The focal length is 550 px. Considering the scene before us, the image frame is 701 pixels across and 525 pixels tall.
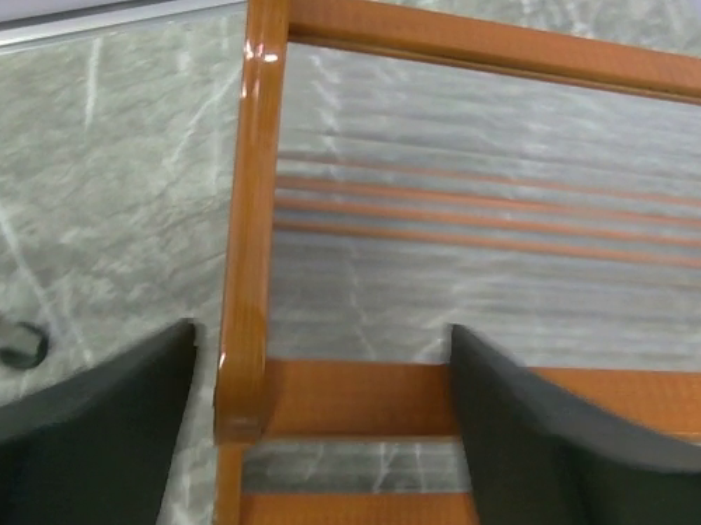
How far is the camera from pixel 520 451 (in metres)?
0.09

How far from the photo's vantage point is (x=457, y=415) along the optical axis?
0.14 metres

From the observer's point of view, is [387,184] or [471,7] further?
[471,7]

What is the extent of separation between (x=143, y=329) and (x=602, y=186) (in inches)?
12.48

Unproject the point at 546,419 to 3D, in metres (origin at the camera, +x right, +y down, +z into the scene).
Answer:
(0.030, 0.024, 0.083)

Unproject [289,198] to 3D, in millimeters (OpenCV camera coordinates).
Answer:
(-37, -39, 331)

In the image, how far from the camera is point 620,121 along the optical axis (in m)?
0.41

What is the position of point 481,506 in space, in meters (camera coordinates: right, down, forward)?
(0.027, 0.050, 0.113)

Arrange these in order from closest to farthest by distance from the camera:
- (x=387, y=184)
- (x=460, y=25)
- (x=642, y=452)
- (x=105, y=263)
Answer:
(x=642, y=452)
(x=460, y=25)
(x=105, y=263)
(x=387, y=184)

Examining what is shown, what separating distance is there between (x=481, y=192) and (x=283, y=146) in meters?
0.13

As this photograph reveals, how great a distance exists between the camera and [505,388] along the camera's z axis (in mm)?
97

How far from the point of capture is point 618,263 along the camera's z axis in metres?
0.37

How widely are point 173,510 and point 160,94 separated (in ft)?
0.78

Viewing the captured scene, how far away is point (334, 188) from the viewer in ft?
1.12

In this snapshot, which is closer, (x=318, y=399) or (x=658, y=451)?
(x=658, y=451)

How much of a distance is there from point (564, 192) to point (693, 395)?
9.41 inches

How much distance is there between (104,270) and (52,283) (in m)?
0.03

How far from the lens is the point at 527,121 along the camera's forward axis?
394mm

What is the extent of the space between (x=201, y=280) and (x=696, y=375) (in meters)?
0.23

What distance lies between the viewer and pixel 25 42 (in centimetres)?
33.7

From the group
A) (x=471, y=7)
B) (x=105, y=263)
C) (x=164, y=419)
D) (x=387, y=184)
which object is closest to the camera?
(x=164, y=419)

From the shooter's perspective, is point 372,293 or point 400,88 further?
point 400,88

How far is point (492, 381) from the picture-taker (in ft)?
0.34
